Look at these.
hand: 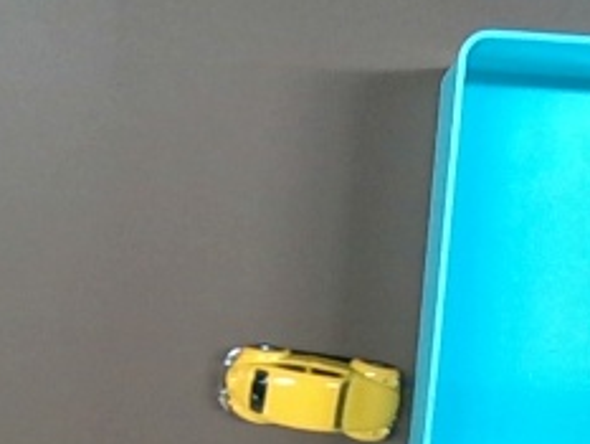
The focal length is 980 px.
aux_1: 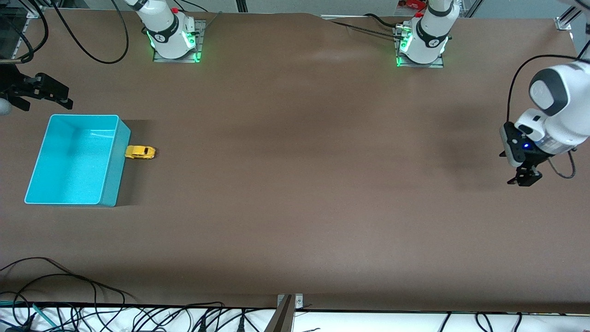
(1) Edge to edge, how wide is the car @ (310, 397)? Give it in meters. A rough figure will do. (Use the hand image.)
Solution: 0.05
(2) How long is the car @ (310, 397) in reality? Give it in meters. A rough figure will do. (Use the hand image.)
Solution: 0.11
